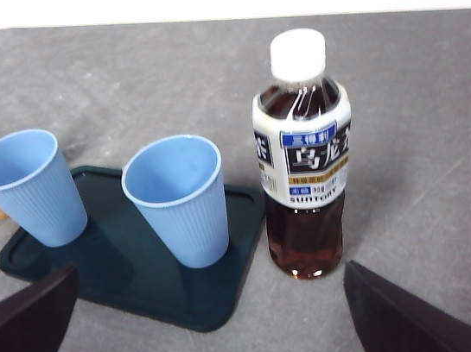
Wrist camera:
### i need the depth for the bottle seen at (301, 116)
roughly 0.223 metres

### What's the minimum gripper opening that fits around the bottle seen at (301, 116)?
roughly 0.058 metres

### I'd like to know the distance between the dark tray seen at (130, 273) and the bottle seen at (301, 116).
roughly 0.236 metres

